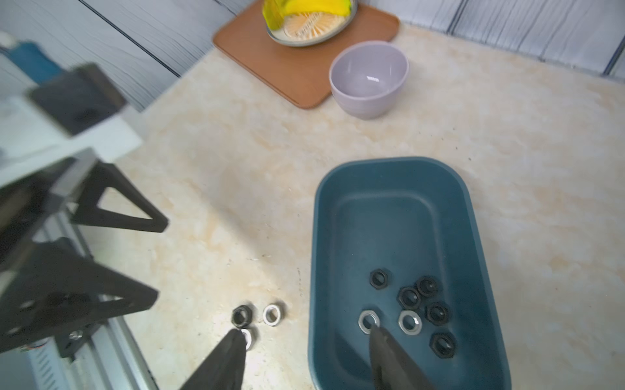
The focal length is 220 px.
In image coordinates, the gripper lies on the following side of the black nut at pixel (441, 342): left.
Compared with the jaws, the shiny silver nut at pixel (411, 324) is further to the right in the image.
